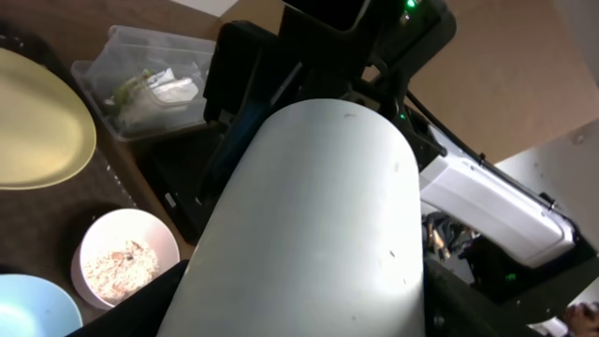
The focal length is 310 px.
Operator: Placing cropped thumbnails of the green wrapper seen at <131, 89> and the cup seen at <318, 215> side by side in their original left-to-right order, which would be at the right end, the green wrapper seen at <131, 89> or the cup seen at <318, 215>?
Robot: the cup
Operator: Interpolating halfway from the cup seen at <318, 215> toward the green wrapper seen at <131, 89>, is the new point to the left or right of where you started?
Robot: left
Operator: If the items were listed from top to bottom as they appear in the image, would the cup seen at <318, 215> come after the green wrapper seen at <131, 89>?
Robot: yes
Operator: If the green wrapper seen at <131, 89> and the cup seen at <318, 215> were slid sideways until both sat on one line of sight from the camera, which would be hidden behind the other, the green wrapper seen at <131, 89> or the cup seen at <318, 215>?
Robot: the green wrapper
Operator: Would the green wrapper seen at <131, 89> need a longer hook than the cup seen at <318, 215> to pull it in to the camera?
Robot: yes
